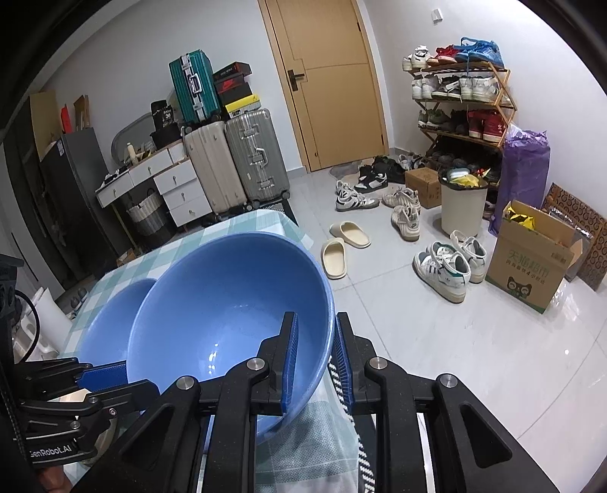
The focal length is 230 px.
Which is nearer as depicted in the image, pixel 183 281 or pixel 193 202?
pixel 183 281

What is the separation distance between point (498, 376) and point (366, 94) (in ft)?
9.23

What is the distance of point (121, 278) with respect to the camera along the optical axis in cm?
56.2

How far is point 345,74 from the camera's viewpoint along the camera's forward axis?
6.367 ft

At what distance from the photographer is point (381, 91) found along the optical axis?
6.904 ft

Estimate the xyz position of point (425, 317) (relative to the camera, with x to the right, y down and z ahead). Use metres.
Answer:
(0.440, 0.223, 0.826)

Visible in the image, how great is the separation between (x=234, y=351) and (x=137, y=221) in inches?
90.78

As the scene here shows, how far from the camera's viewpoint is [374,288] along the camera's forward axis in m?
1.01

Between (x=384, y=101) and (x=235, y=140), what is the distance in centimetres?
181.8

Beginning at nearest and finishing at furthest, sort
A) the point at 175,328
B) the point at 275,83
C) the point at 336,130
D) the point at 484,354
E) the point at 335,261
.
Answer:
the point at 175,328 → the point at 484,354 → the point at 335,261 → the point at 275,83 → the point at 336,130

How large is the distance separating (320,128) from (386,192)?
1.21 metres

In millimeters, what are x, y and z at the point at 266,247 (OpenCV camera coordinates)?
(-43, -13, 206)

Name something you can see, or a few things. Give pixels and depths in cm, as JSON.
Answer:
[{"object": "shoes", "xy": [448, 265], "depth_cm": 80.1}, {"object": "tiled floor", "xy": [455, 360], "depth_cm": 65.2}]

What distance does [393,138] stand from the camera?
8.152 ft

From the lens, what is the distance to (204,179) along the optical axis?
177.0 cm

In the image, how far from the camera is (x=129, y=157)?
4.811 ft

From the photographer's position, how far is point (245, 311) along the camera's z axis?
8.76 inches

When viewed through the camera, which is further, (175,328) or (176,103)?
(176,103)
